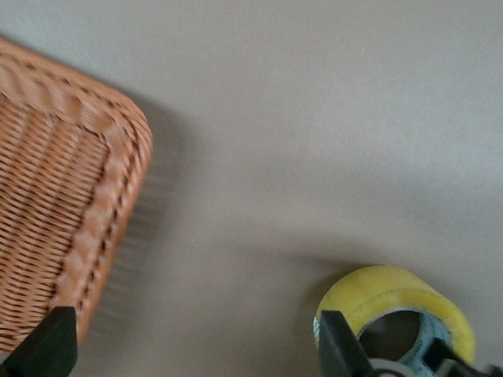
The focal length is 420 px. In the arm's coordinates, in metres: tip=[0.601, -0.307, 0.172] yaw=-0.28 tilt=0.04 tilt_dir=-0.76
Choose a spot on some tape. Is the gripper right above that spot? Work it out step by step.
Tape: pixel (374, 292)
Spot straight below the gripper: (203, 231)
Offset right in the picture ≈ 0.123 m
Offset up in the picture ≈ -0.036 m
Picture right, in the arm's axes = (cos(yaw), sin(yaw)) = (cos(-0.28), sin(-0.28)) = (0.961, -0.276)
Picture up, in the arm's axes = (-sin(yaw), cos(yaw)) = (0.276, 0.961)
Move = offset right × picture right + offset up × picture up = 0.123 × (0.961, -0.276) + (-0.036) × (0.276, 0.961) = (0.108, -0.069) m
Goal = tip + move = (0.601, -0.307) + (0.108, -0.069) = (0.709, -0.376) m
Length of the move = √(0.108² + (-0.069)²) = 0.128 m
Lined up (within 0.02 m)? 0.128 ≥ 0.02, so no
